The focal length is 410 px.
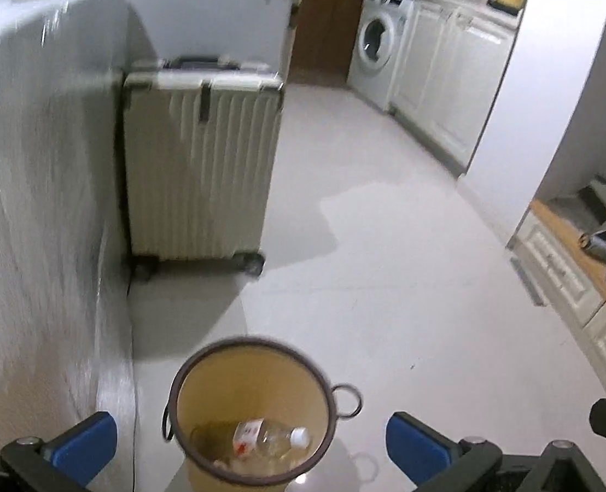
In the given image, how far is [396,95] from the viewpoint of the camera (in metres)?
2.416

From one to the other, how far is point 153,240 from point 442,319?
83.5cm

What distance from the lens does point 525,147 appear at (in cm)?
147.3

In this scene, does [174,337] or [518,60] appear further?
[518,60]

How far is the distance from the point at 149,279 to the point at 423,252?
2.998 feet

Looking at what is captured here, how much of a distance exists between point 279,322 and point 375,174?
103.1 cm

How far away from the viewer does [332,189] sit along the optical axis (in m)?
1.612

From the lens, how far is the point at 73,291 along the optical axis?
1.146ft

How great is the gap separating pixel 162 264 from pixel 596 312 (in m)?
1.434

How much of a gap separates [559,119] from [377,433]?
1311 mm

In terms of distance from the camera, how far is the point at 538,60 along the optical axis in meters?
1.336

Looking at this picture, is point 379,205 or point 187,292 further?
point 379,205

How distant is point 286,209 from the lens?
1.425 meters

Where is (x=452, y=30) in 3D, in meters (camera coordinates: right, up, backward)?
(0.796, 1.153, -1.827)

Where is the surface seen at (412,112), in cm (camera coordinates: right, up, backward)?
(65.4, 80.3, -227.3)

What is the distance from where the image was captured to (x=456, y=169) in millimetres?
1953

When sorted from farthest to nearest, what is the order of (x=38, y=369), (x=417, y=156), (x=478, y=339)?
(x=417, y=156) > (x=478, y=339) > (x=38, y=369)

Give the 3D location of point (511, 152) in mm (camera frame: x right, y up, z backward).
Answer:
(886, 427, -1555)

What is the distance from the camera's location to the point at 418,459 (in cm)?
10.5

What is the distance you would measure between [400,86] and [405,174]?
32.48 inches

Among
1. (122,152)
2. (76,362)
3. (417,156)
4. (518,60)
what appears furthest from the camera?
(417,156)

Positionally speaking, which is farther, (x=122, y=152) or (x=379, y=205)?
(x=379, y=205)

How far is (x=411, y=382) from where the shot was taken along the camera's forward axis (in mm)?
948
